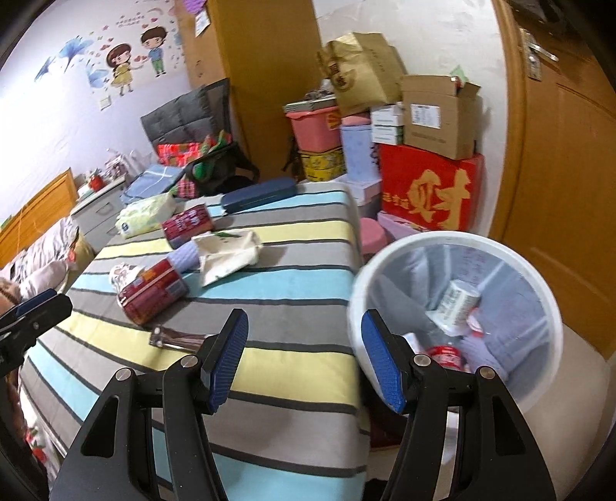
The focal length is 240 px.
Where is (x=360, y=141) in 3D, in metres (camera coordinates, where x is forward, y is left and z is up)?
(0.864, -0.238, 0.461)

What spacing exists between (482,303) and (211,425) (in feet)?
1.144

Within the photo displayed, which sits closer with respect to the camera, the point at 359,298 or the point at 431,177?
the point at 359,298

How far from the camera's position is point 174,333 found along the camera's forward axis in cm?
21.6

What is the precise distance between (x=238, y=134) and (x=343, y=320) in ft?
3.238

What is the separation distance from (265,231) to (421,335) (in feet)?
0.903

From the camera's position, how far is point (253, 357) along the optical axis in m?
0.190

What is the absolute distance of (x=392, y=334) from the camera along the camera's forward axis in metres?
0.090

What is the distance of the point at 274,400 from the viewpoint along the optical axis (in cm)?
15.5

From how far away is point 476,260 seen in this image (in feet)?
0.831

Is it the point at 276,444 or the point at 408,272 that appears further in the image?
the point at 408,272

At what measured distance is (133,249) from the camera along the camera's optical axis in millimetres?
394

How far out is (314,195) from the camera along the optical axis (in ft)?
1.367

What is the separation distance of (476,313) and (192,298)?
14.39 inches

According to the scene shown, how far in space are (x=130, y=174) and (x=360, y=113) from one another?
1.318m

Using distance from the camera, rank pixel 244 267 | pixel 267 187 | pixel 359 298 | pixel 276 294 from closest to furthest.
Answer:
pixel 359 298, pixel 276 294, pixel 244 267, pixel 267 187

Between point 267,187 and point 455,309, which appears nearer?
point 455,309

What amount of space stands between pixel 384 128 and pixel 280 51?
646mm

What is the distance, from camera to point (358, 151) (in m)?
0.900

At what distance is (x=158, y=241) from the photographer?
1.302ft

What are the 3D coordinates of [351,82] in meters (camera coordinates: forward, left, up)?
(0.674, -0.178, 0.622)

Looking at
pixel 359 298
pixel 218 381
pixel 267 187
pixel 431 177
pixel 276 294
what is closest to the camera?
pixel 218 381

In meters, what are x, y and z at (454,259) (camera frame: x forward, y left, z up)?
(0.270, -0.204, -0.005)
